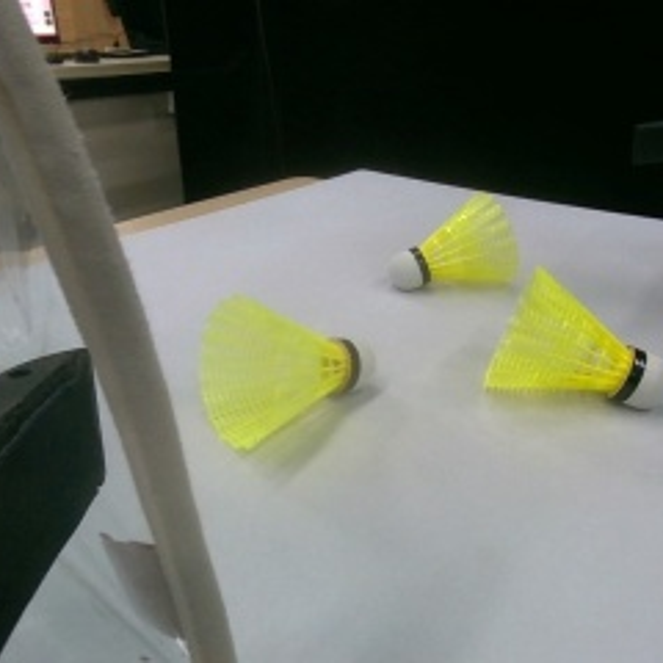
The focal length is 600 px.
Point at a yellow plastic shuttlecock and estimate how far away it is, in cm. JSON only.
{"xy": [562, 352], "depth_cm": 28.3}
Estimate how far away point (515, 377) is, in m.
0.29
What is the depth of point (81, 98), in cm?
129.2
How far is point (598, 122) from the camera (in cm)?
79.9
